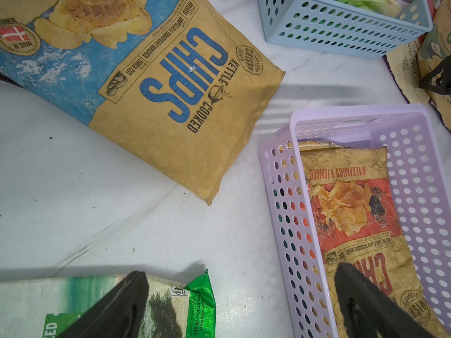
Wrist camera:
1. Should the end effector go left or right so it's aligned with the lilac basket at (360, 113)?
Right, I think.
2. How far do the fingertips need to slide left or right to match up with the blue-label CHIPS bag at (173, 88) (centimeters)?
Maybe 6.0 centimetres to the left.
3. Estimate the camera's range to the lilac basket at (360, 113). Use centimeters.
The lilac basket at (360, 113) sits about 21.5 centimetres away.
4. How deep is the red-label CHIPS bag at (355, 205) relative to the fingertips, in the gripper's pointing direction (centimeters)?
15.8 centimetres from the fingertips.
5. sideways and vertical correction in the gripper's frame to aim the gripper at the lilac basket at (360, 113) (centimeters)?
To line the gripper up with the lilac basket at (360, 113) in its own frame, it should move 14.7 centimetres to the right and 4.5 centimetres up.
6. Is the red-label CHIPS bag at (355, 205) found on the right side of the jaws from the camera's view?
Yes
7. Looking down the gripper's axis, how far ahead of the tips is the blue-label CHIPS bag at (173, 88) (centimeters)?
About 15.5 centimetres.
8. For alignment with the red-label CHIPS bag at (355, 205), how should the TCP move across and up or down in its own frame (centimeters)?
In the end effector's frame, pointing the fingers straight at the red-label CHIPS bag at (355, 205) calls for a shift of 17.8 centimetres to the right and 7.7 centimetres down.
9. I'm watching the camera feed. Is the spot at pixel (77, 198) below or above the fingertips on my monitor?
In the photo, the spot at pixel (77, 198) is above the fingertips.
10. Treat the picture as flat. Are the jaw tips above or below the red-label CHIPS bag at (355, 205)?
The jaw tips appear below the red-label CHIPS bag at (355, 205) in the picture.
